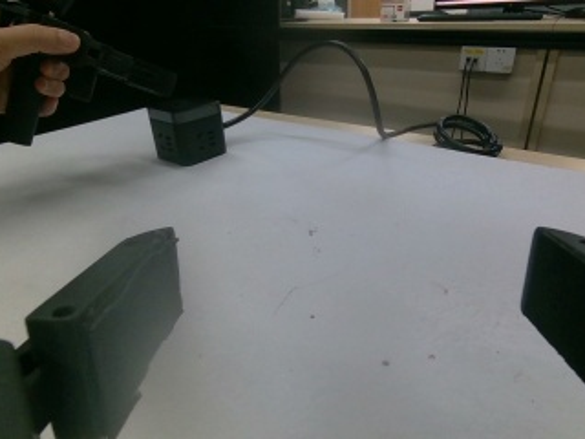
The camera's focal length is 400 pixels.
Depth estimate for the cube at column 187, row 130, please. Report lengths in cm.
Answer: 40.2 cm
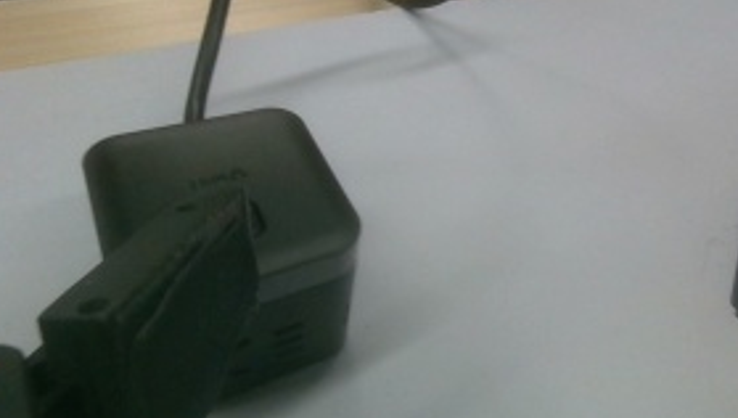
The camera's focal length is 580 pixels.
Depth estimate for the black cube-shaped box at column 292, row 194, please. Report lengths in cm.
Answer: 15.5 cm
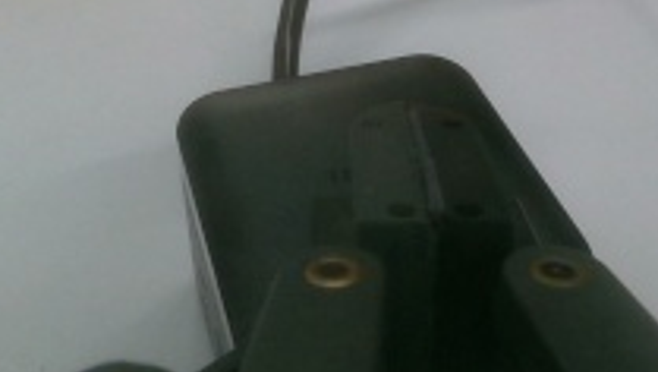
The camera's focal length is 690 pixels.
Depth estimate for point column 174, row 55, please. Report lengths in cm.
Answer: 21.7 cm
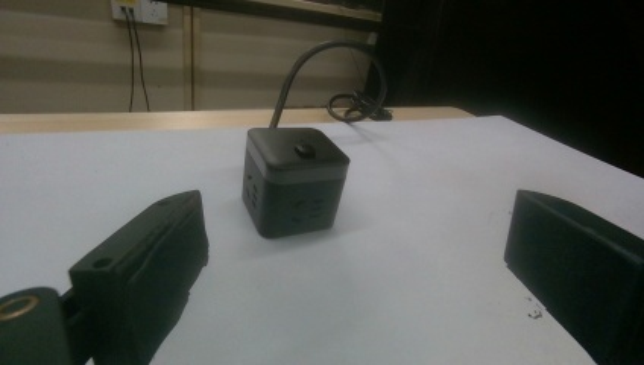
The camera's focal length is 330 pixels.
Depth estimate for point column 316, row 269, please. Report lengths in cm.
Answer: 21.1 cm
